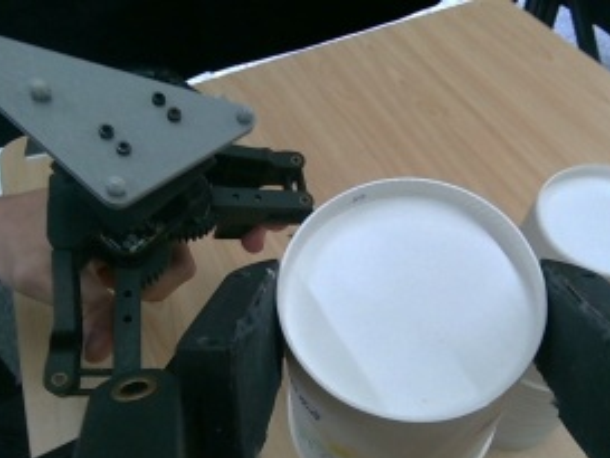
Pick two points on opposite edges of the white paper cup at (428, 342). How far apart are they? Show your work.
Actual size: about 4.4 cm
Edge pixels: (289, 342), (537, 342)
Size in the image = 537 - 289 = 248 px
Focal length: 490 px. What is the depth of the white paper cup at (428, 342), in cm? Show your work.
Distance = focal length * actual size / size in the image = 490 * 4.4 / 248 = 8.7 cm
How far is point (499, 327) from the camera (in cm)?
8.7
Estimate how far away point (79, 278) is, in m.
0.191
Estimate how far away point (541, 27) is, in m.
0.566
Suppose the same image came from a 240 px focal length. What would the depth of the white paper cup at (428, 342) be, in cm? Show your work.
Distance = focal length * actual size / size in the image = 240 * 4.4 / 248 = 4.3 cm
